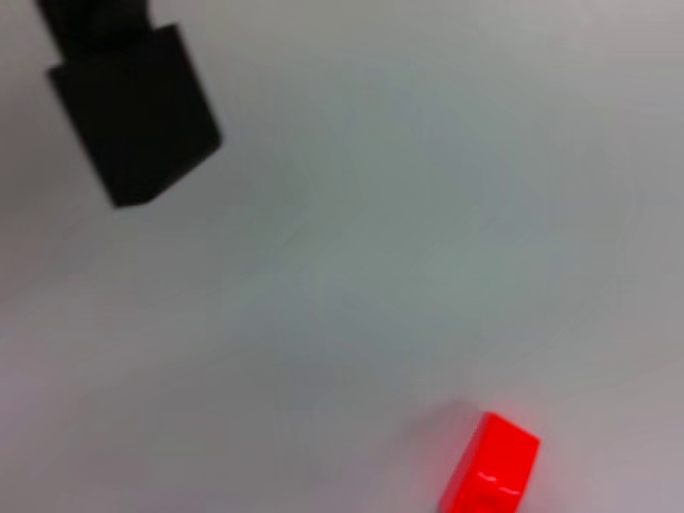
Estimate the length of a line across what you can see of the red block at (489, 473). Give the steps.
Actual size ~ 1.9 cm
Endpoints: (460, 459), (523, 491)
Apparent size = sqrt((523 - 460)**2 + (491 - 459)**2) = 71 px
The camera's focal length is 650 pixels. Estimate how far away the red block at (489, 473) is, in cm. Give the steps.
Distance from the camera = focal length * actual size / apparent size = 650 * 1.9 / 71 = 17.4 cm
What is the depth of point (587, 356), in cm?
19.2
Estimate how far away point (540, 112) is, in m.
0.207
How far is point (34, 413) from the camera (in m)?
0.198
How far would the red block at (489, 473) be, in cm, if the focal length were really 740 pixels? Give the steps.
Distance from the camera = focal length * actual size / apparent size = 740 * 1.9 / 71 = 19.8 cm
